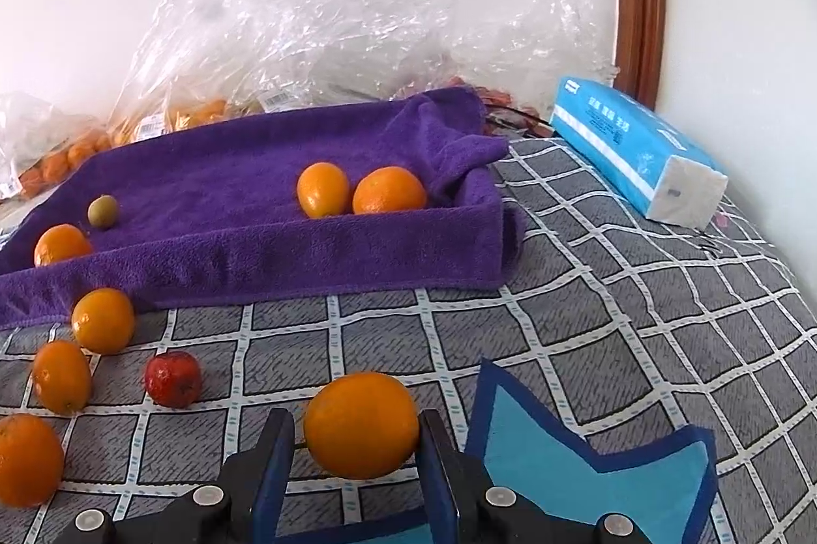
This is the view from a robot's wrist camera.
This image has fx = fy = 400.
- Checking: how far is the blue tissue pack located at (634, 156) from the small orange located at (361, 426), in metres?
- 0.270 metres
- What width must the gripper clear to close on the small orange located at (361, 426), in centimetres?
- 3.0 centimetres
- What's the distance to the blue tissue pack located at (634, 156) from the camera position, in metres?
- 0.217 metres
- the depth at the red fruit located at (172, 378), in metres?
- 0.145 metres
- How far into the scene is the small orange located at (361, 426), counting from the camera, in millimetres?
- 97 millimetres
